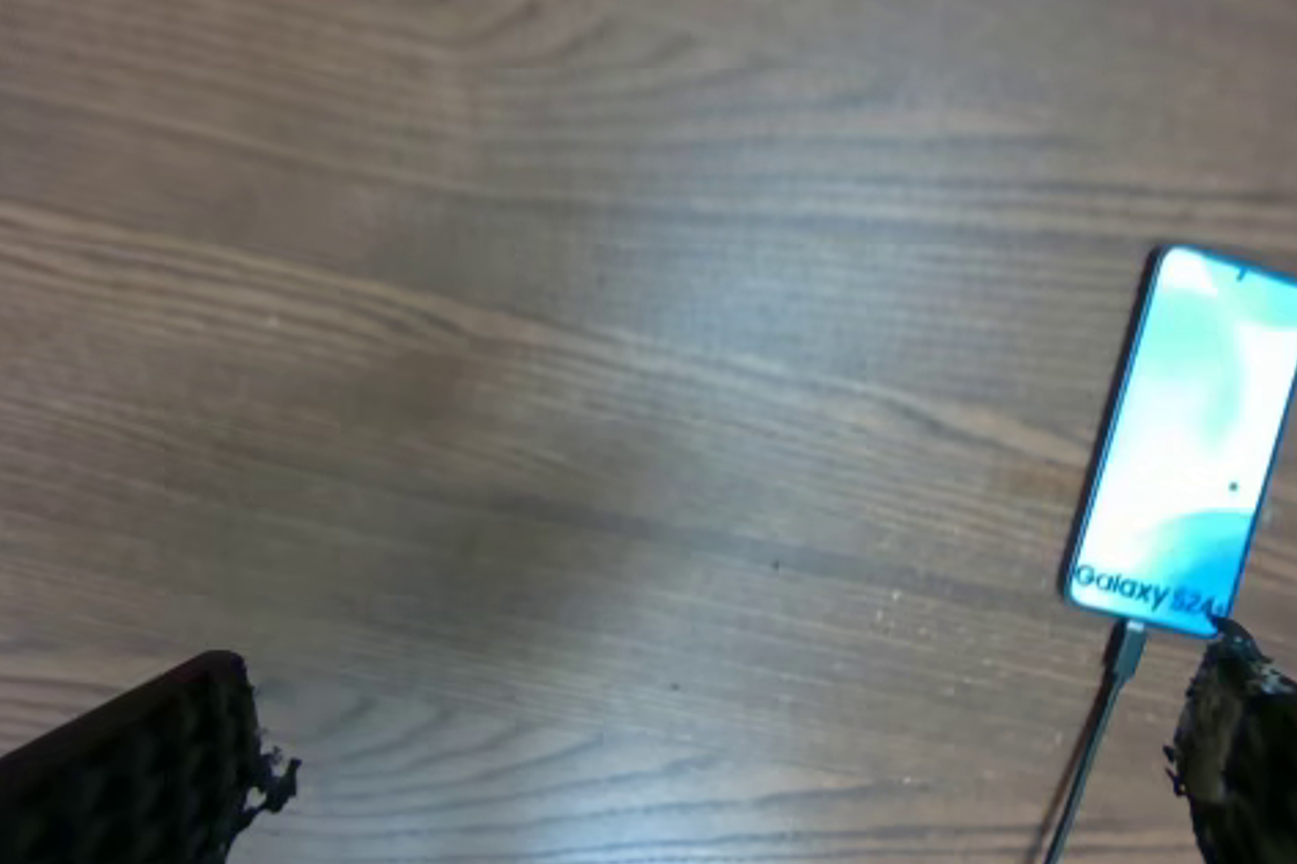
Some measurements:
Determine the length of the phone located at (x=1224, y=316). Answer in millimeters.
Looks like 156 mm.
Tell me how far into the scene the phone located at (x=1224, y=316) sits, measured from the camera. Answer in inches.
14.7 in from the camera.
